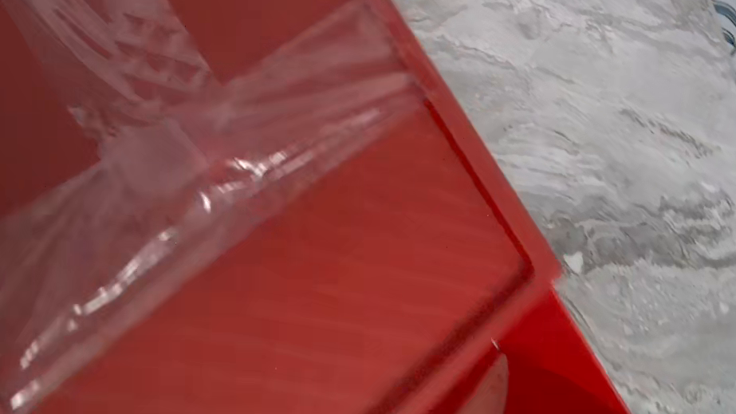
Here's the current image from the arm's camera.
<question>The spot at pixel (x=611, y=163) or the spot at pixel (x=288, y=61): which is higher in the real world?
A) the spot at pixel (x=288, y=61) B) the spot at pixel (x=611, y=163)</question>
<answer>A</answer>
